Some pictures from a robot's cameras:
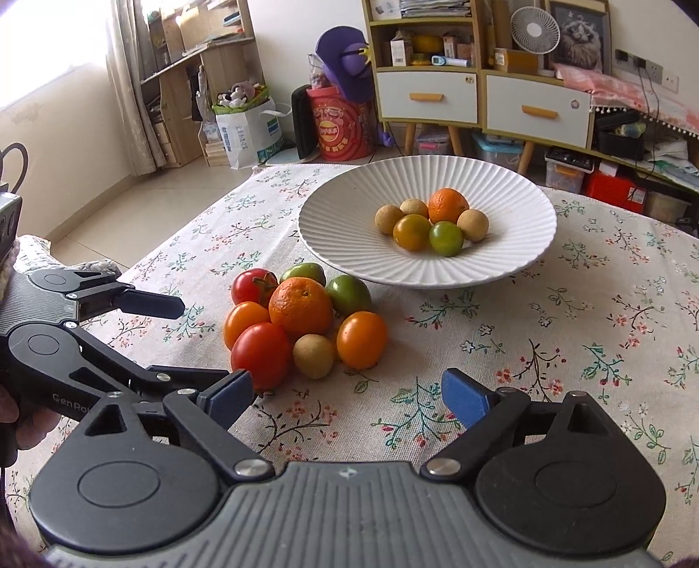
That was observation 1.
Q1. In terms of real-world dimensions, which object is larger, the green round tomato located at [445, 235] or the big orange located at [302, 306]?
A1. The big orange.

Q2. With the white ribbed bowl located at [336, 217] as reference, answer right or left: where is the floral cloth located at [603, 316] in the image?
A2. Right.

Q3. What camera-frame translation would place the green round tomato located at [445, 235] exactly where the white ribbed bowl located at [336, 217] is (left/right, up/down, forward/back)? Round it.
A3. Left: 0.08m, up: 0.02m and forward: 0.04m.

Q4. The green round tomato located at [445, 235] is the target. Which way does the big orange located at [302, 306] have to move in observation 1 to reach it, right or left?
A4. Right.

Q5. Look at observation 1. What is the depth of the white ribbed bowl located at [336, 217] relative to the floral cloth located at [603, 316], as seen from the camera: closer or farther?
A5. Farther.

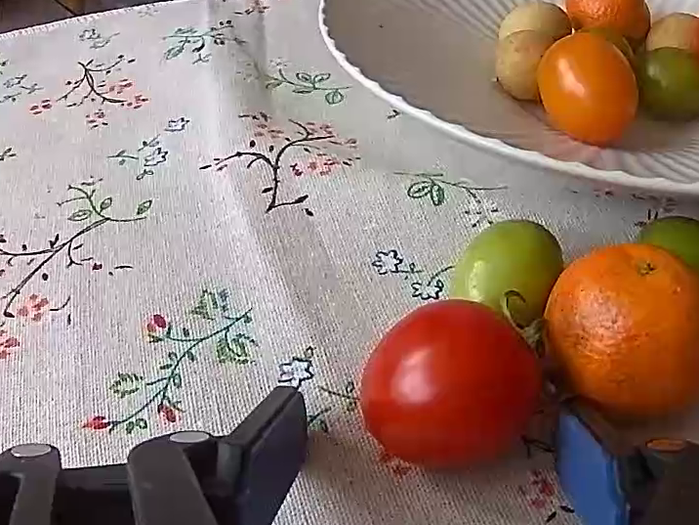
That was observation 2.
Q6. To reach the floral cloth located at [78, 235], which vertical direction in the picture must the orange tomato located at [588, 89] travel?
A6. Down.

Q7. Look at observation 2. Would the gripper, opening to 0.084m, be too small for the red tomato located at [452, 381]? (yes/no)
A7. No.

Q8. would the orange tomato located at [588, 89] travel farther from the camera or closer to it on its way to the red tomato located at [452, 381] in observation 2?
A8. Closer.

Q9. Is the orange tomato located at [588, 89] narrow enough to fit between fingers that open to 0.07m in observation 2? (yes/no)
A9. Yes.

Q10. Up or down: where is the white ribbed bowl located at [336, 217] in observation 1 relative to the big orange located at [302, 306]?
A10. Up.

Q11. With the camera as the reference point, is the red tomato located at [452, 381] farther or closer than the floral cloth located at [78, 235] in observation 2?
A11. Closer.

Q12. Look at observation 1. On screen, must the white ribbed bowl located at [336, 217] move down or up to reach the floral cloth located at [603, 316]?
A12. Down.

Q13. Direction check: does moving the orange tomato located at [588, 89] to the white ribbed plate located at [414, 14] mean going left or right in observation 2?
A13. Left.

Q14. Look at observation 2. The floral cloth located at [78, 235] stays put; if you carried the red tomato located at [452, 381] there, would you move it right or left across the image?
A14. Left.

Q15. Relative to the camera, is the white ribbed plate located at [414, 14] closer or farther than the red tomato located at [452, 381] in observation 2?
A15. Farther.

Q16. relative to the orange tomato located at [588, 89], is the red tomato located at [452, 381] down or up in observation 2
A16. Down.

